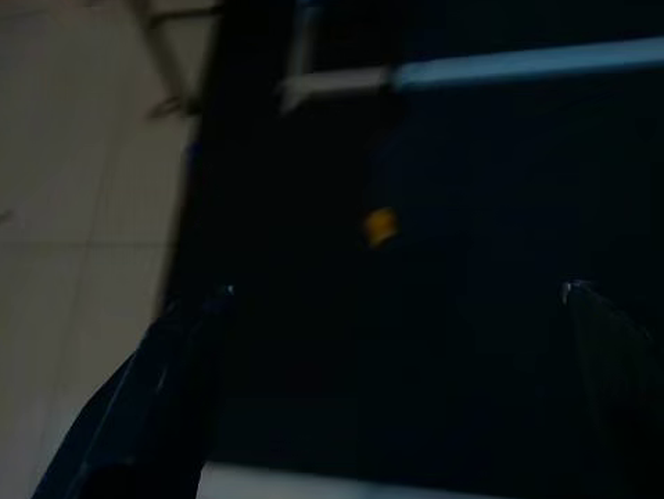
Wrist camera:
Relative to the camera, is the yellow scrap near <379, 225> nearer than pixel <172, 79>? Answer yes or no. Yes
How far from the yellow scrap near <379, 225> is pixel <494, 110>? Tell me briefly. approx 9.6 inches
Depth reading at pixel <409, 197>? Tell me briefly. Depth: 31.9 inches.
From the camera, how far is pixel <562, 154>? Tell me briefly. 30.1 inches from the camera.
depth from camera for pixel <494, 110>
Tell me briefly. 32.1 inches from the camera.
